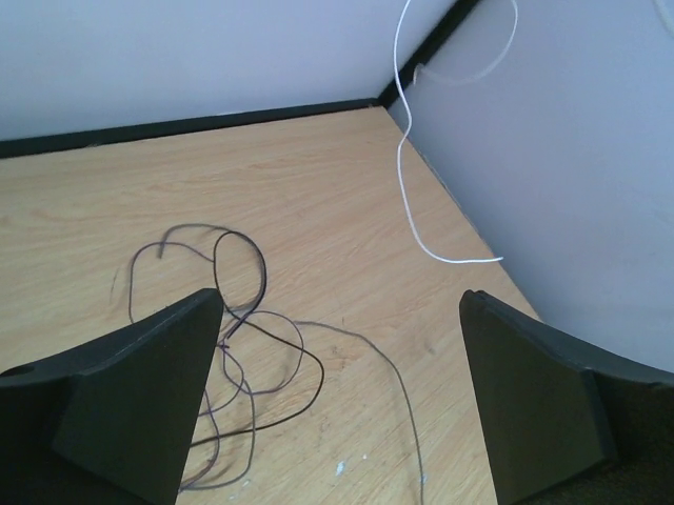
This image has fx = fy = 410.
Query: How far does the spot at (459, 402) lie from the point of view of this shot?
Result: roughly 22.9 inches
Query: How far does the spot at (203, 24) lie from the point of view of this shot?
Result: roughly 18.3 inches
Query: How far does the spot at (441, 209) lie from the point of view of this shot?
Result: roughly 31.5 inches
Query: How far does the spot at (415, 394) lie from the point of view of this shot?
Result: roughly 21.6 inches
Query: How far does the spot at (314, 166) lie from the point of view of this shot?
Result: roughly 26.1 inches
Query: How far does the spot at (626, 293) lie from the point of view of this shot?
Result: roughly 29.3 inches
